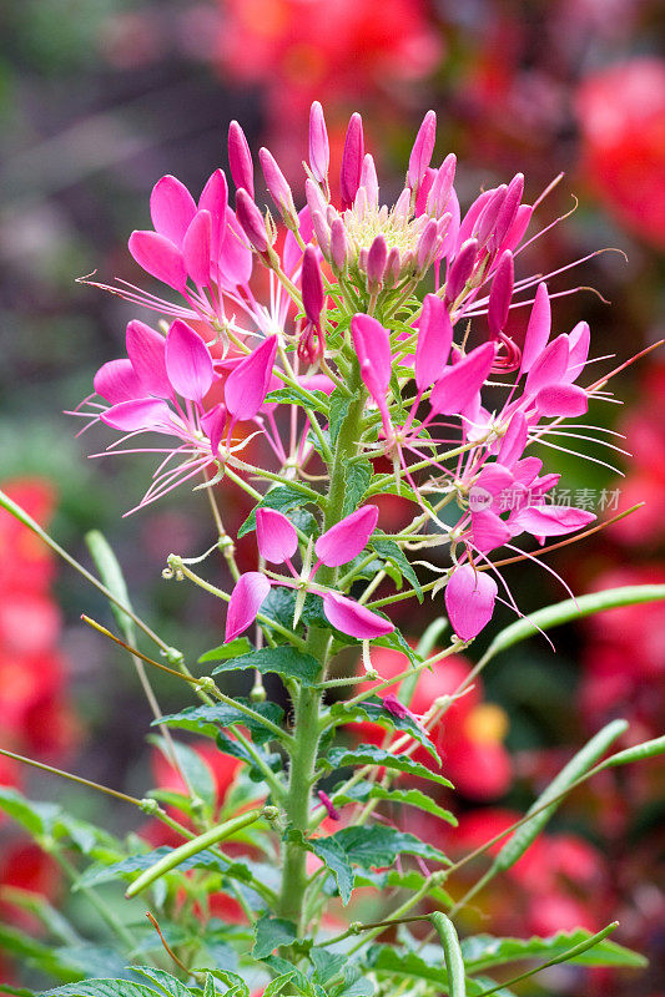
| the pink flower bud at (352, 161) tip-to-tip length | 2.6 cm |
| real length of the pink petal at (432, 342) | 2.4 cm |
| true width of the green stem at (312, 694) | 0.7 cm |
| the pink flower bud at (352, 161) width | 0.6 cm |
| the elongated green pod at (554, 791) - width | 0.5 cm |
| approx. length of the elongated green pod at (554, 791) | 6.1 cm |
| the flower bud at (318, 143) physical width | 0.5 cm |
